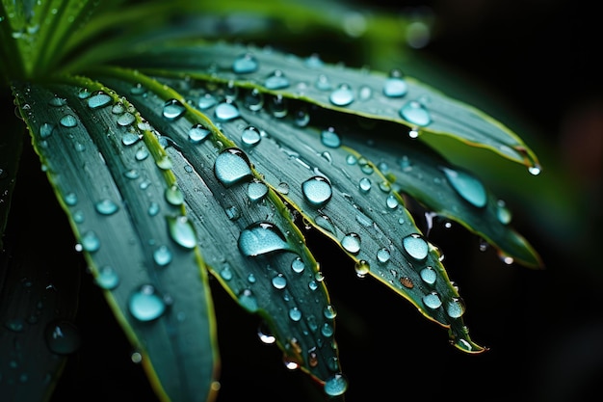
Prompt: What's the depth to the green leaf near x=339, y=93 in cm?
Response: around 15.5 centimeters

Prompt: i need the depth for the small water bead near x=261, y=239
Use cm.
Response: around 12.6 centimeters

